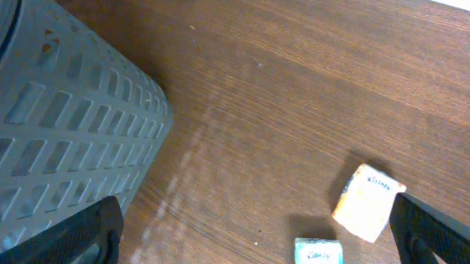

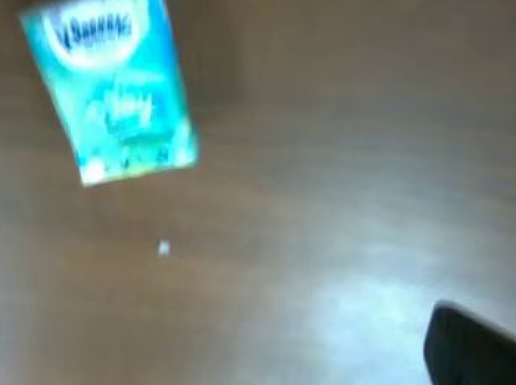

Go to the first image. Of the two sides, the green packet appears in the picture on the right.
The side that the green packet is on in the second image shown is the left.
